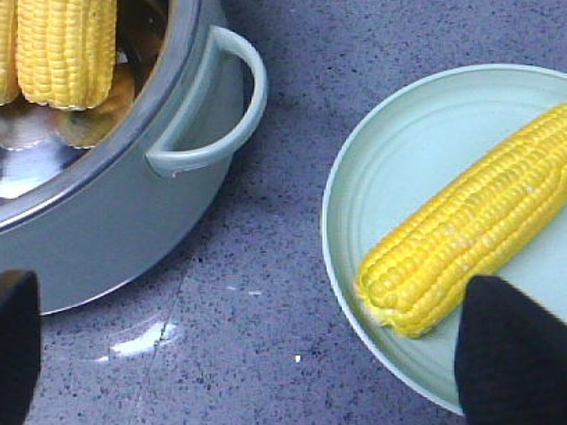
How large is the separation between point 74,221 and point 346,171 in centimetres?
16.2

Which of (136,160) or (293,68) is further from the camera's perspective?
(293,68)

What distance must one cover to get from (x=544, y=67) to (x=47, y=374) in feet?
1.134

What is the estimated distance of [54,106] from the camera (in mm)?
366

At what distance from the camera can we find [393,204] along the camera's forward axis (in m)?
0.399

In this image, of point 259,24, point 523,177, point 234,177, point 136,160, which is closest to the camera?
point 136,160

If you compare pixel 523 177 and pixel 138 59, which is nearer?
pixel 523 177

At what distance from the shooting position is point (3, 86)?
0.364 m

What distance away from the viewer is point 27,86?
0.354 m

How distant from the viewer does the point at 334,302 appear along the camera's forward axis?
393 millimetres

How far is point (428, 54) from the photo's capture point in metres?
0.444

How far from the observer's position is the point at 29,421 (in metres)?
0.365

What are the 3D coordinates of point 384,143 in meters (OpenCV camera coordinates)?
(0.059, -0.040, 0.405)

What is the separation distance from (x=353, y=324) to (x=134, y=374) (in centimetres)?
12.6

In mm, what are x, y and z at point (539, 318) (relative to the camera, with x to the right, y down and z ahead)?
(37, 15, 104)

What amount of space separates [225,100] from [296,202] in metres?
0.095

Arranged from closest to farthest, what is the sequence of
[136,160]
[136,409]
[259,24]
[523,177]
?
[136,160] < [523,177] < [136,409] < [259,24]

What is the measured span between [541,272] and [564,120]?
0.269ft

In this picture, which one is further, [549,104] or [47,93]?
[549,104]

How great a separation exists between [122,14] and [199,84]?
0.130 meters

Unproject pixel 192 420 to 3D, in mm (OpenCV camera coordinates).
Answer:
(-48, 110, 378)

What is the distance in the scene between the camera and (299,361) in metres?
0.383

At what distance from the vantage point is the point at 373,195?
0.399 metres
